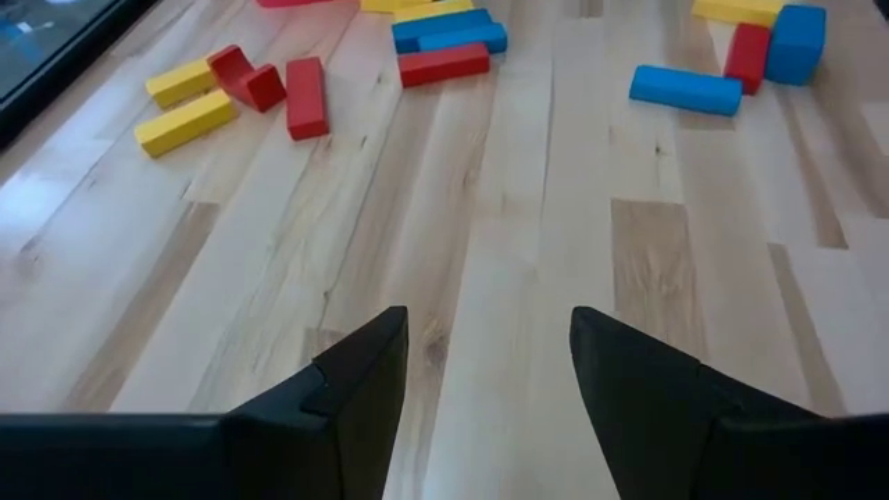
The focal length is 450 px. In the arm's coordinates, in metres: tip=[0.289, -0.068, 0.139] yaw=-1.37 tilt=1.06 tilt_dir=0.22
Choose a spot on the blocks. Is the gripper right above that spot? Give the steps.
Blocks: at (445, 49)
Spot straight below the gripper: (484, 478)
Error right in the image ~ -0.017 m
Error up in the image ~ 0.324 m
Image right, in the arm's axes = (cos(yaw), sin(yaw)) = (cos(-1.37), sin(-1.37)) = (0.199, -0.980)
Image up, in the arm's axes = (-sin(yaw), cos(yaw)) = (0.980, 0.199)
Move = error right * image right + error up * image up = -0.017 * (0.199, -0.980) + 0.324 * (0.980, 0.199) = (0.314, 0.081) m
Target = tip + move = (0.289, -0.068) + (0.314, 0.081) = (0.603, 0.013) m
Length of the move = sqrt(0.314**2 + 0.081**2) = 0.324 m
Lined up (within 0.02 m)? 0.324 >= 0.02, so no
